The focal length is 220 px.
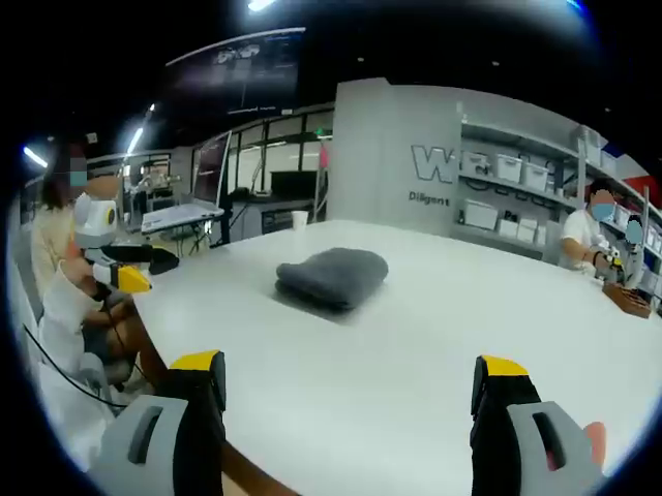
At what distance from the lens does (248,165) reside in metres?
4.423

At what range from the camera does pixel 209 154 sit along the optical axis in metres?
0.630

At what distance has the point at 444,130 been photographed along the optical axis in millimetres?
2223

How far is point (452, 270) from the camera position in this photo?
2.049 ft

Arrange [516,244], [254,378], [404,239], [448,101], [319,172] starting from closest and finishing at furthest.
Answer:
[254,378] < [404,239] < [516,244] < [448,101] < [319,172]

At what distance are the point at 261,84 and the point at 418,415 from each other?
0.856m

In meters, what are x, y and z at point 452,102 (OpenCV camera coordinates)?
(1.445, -2.010, 2.054)

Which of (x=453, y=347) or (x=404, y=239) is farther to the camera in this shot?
(x=404, y=239)

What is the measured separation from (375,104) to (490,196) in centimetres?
195.7

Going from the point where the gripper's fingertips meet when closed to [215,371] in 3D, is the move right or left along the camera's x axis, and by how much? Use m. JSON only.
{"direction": "left", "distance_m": 0.071}

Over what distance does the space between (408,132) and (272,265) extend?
270.2 centimetres

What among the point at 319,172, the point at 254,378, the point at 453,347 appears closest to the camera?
the point at 254,378

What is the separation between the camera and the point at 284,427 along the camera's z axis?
0.165 metres

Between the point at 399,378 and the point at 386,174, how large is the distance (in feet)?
9.275

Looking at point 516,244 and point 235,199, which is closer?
point 516,244

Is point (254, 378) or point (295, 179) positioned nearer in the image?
point (254, 378)

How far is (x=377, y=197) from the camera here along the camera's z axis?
286.3 cm

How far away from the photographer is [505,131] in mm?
1520

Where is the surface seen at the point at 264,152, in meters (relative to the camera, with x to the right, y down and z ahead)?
(-1.661, -2.252, 4.126)

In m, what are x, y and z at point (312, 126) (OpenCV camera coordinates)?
(-0.522, -2.384, 3.473)

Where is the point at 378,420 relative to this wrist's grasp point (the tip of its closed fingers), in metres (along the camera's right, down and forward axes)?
(0.027, 0.117, 0.054)

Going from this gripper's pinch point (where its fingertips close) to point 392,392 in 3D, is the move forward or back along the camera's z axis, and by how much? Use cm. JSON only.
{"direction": "forward", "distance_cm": 9.1}

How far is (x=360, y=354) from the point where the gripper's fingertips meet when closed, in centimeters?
17.6

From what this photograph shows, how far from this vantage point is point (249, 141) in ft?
13.997

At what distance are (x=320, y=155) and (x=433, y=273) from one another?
3.161 m

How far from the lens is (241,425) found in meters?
0.156

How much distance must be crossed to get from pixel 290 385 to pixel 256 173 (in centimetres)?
496.0
